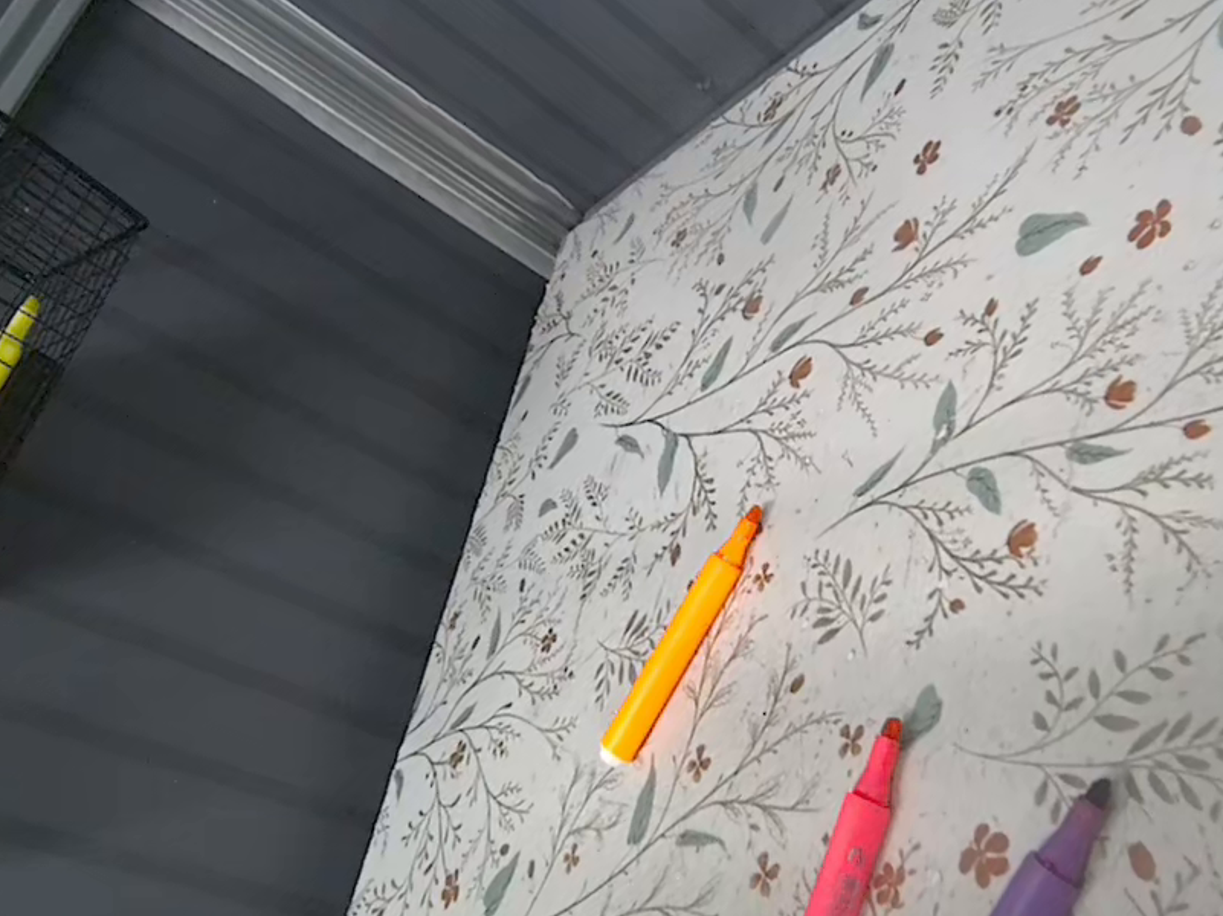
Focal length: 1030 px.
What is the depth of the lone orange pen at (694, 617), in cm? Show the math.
Actual span ≈ 11.9 cm
Edge pixels: (613, 759), (759, 506)
Apparent span = √((759 − 613)² + (759 − 506)²) = 292 px
Distance = focal length × actual span ÷ apparent span = 1030 × 11.9 ÷ 292 = 42.0 cm
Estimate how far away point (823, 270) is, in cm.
49.9
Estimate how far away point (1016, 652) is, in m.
0.317
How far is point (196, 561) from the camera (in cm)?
65.5
